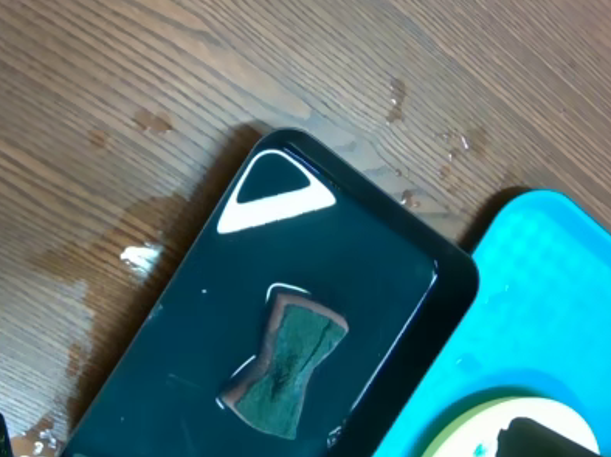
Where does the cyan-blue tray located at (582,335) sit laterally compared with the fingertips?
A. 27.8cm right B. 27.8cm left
A. 27.8cm right
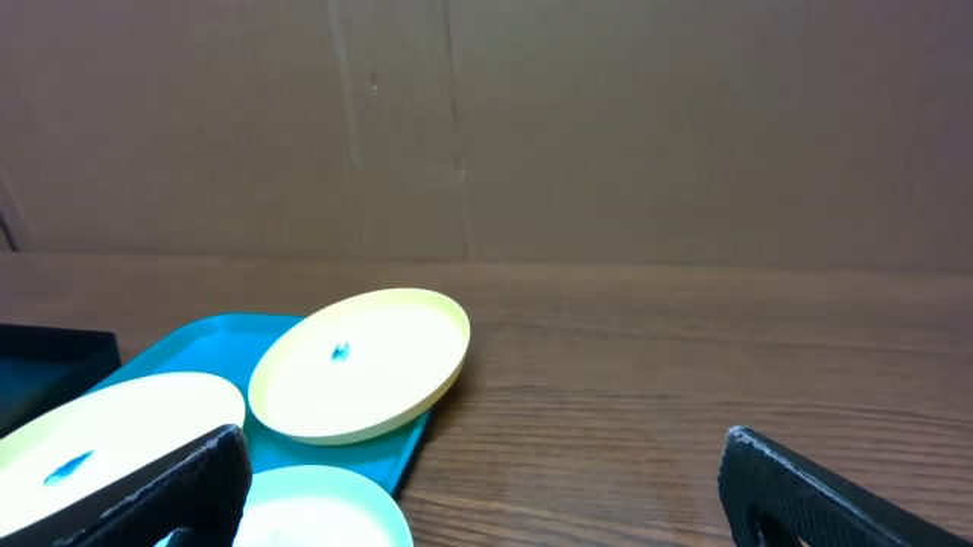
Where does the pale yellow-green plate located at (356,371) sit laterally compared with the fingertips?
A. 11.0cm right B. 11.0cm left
B. 11.0cm left
